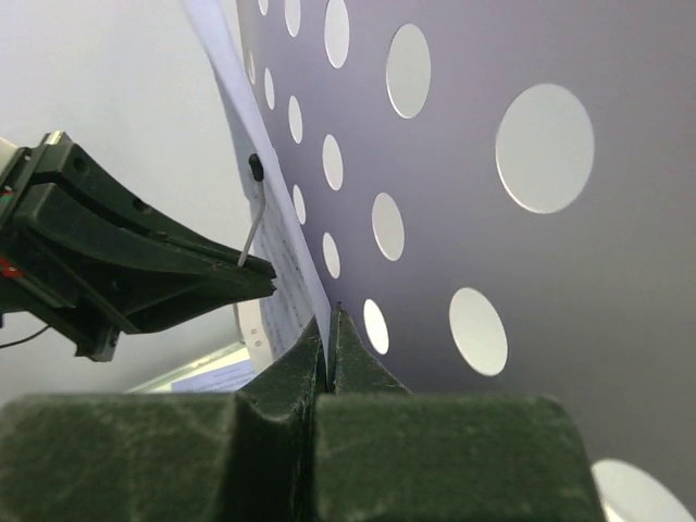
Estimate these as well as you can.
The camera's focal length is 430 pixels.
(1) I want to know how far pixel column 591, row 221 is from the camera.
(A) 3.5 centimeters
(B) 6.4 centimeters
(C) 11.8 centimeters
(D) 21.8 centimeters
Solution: B
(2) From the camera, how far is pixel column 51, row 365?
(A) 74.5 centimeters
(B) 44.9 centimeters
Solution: A
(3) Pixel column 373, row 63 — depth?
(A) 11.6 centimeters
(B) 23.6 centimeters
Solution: A
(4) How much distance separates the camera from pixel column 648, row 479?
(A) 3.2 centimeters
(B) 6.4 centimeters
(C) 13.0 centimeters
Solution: B
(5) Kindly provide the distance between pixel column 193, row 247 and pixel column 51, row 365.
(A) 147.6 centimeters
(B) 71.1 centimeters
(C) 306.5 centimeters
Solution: B
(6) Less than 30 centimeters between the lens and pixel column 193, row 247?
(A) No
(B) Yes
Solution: B
